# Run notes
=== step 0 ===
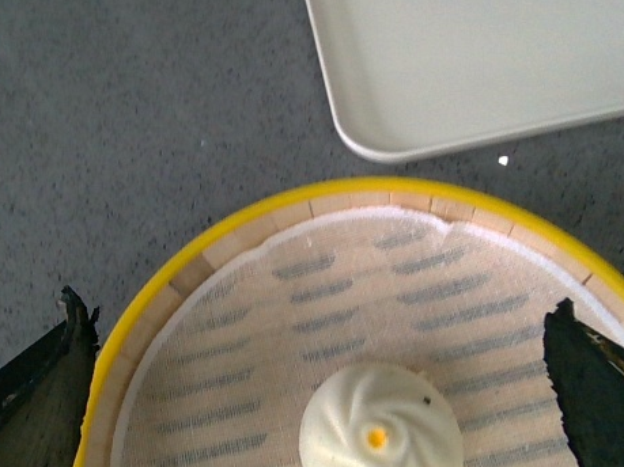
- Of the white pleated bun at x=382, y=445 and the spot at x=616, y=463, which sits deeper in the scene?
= white pleated bun at x=382, y=445
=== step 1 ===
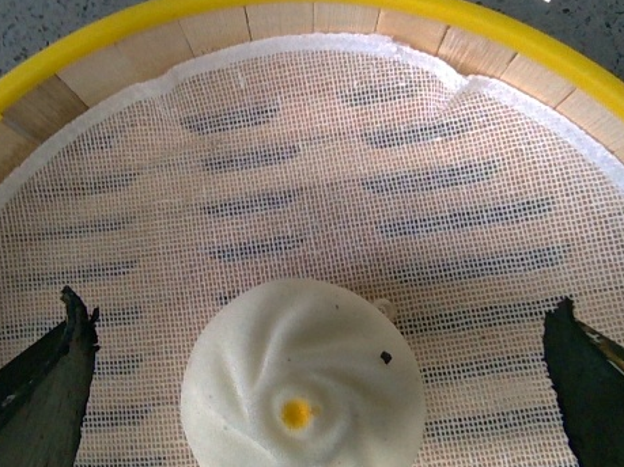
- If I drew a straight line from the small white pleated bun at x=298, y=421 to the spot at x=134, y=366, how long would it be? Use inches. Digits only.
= 2.2
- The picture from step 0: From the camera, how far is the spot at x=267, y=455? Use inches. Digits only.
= 8.6
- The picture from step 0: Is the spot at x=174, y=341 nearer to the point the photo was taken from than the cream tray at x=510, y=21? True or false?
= true
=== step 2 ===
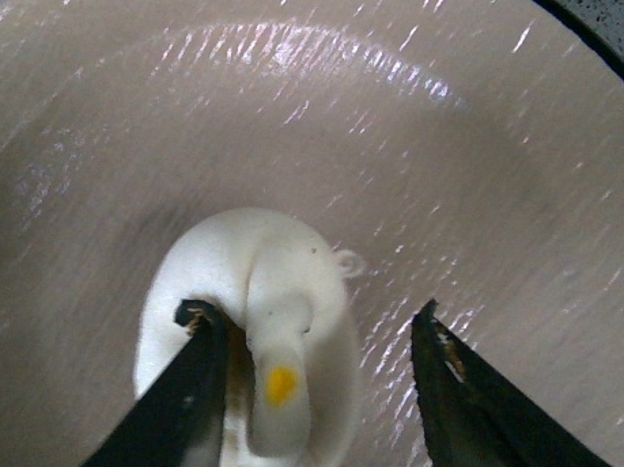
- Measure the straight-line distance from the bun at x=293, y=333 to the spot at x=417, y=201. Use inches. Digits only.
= 2.4
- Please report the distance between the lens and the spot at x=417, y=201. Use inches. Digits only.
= 5.6
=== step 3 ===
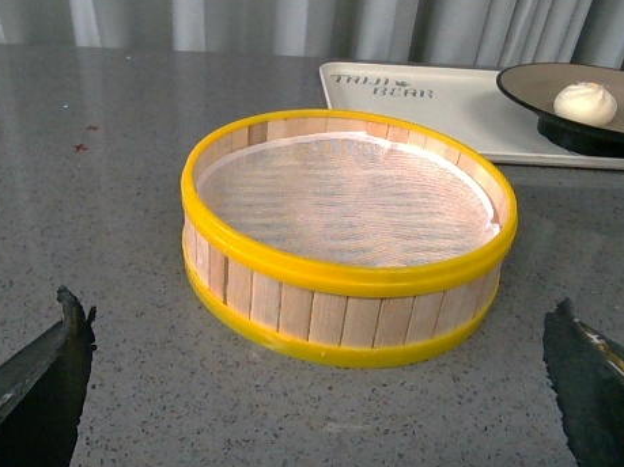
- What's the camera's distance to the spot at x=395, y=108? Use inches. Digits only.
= 26.4
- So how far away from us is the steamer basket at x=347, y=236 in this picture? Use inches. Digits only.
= 14.5
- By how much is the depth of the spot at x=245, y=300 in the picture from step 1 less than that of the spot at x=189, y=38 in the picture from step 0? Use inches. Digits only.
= 10.0
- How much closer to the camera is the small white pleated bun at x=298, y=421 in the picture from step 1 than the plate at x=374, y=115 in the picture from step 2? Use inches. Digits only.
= 1.3
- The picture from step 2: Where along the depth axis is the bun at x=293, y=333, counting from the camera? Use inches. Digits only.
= 3.7
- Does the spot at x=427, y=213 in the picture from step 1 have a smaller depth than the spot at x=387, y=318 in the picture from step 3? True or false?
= true
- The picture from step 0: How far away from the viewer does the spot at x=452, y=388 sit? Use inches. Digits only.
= 8.8
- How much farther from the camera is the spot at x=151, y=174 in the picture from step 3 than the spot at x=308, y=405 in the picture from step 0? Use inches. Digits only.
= 10.2
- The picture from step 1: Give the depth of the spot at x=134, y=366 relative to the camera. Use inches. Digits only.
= 5.7
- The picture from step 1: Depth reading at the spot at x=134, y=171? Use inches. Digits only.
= 5.9
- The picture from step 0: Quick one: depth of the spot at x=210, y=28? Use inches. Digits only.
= 15.0
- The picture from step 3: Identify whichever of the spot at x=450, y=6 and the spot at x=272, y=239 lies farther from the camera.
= spot at x=450, y=6
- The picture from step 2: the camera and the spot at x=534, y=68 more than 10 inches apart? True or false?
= false
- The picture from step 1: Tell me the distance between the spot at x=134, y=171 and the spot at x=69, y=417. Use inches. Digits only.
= 3.2
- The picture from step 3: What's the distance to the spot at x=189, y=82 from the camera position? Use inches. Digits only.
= 26.8
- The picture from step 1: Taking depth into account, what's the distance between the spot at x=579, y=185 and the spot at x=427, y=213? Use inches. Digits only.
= 1.5
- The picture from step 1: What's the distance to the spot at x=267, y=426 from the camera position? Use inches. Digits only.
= 4.4
